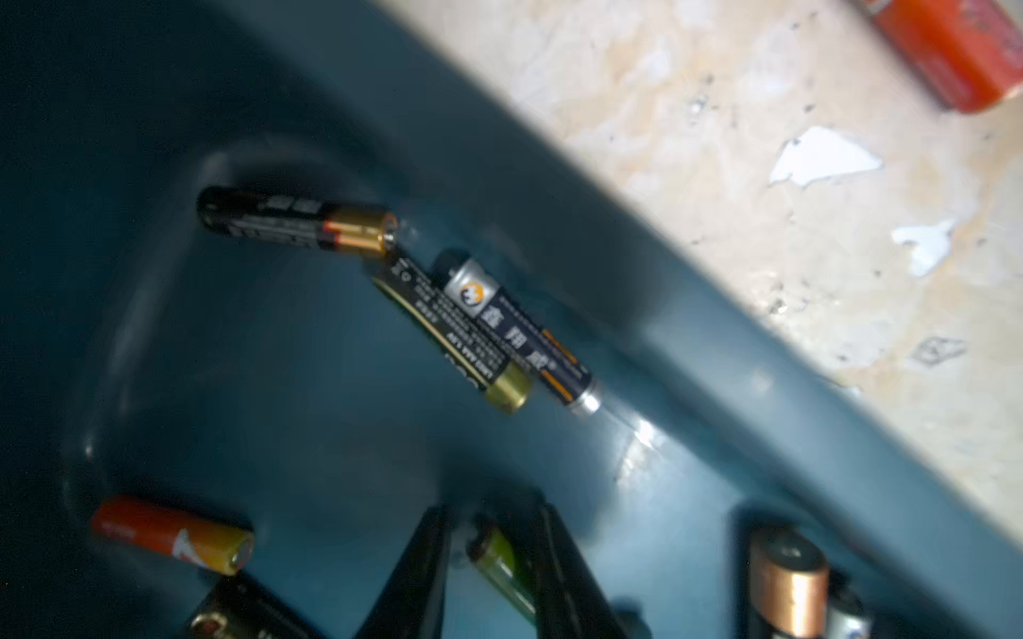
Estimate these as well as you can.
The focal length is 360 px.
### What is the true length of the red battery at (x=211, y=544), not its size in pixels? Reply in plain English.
46 millimeters.

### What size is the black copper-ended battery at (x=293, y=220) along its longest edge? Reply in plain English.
Looks like 47 millimeters.

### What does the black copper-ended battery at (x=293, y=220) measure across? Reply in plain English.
Roughly 10 millimeters.

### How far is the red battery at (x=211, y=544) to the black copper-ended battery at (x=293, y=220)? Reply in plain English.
It comes to 88 millimeters.

